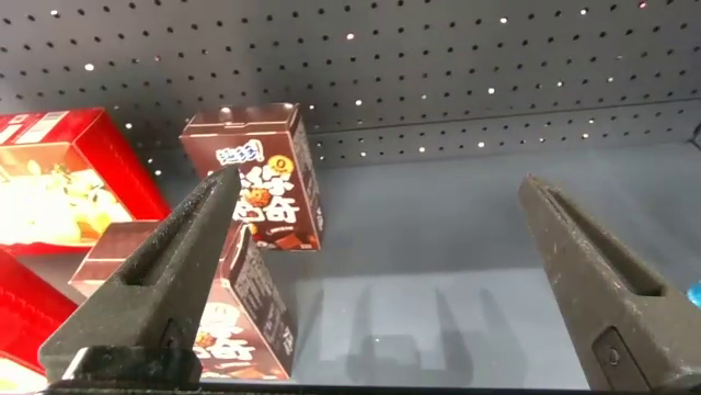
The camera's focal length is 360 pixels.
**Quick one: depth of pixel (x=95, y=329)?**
63 millimetres

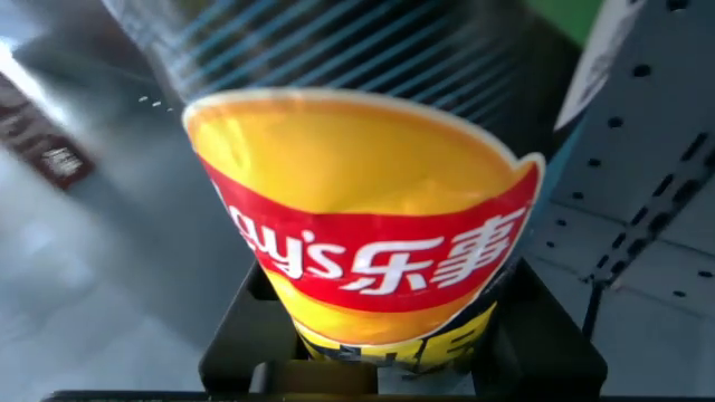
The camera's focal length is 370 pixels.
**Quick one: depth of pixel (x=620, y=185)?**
179 millimetres

